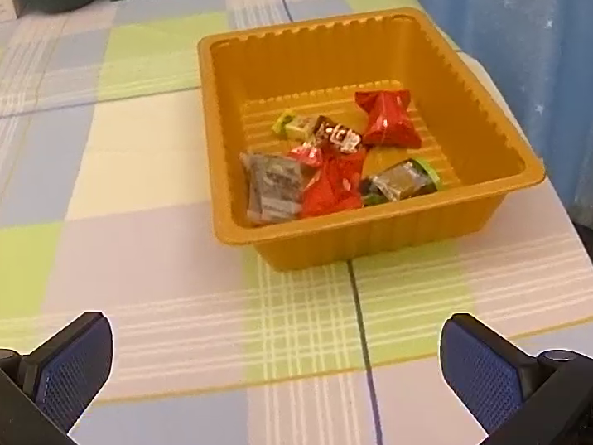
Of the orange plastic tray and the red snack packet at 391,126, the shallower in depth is the red snack packet.
